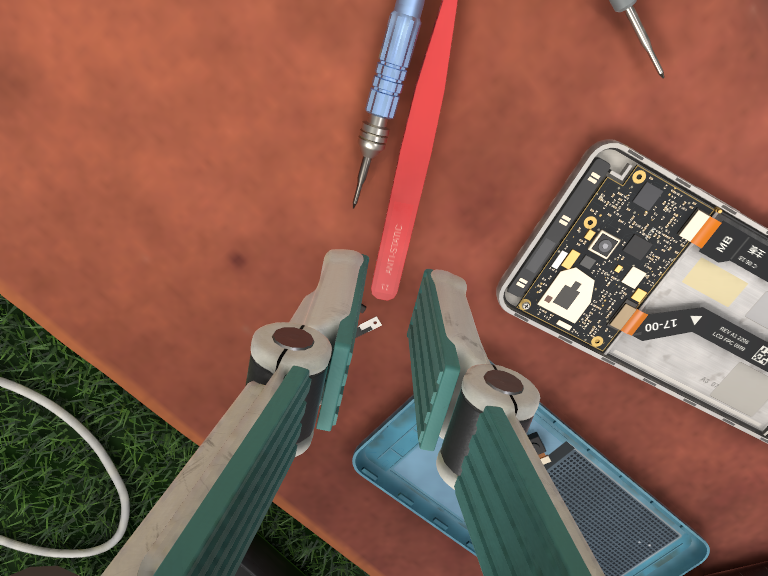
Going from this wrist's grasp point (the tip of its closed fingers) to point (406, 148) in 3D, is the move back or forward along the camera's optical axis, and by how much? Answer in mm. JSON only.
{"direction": "forward", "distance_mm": 26}

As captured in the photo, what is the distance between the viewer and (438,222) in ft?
0.701

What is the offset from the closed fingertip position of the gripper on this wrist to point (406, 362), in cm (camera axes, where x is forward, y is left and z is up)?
(6.5, -0.8, -2.0)

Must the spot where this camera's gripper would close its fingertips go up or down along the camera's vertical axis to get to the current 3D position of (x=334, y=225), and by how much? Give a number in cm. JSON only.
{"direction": "up", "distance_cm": 3.2}

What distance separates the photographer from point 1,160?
207mm

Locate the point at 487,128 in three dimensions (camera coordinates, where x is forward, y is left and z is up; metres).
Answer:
(0.200, -0.035, 0.054)

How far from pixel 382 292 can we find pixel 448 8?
0.323 feet

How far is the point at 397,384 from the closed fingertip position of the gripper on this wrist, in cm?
7.6

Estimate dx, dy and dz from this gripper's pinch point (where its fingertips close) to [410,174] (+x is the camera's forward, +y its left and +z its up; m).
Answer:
(0.030, -0.008, 0.048)

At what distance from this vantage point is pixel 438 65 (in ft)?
0.610

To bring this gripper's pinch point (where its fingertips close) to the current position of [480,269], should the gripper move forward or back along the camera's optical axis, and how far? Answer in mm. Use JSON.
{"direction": "forward", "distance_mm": 49}

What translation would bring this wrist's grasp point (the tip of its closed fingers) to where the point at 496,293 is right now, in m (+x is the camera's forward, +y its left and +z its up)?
(0.050, -0.041, 0.007)

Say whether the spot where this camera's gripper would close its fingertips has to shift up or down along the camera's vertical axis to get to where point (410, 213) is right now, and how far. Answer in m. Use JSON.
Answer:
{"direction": "up", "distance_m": 0.036}

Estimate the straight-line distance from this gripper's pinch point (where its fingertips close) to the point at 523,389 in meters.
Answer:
0.055

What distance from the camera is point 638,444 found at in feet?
0.829

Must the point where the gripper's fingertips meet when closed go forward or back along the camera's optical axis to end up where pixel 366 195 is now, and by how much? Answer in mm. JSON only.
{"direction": "forward", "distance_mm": 38}

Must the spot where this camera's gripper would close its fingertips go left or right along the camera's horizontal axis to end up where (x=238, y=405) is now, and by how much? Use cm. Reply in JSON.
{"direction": "left", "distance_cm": 2.9}

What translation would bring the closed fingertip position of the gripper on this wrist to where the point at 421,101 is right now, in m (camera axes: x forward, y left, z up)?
(0.019, -0.011, 0.070)
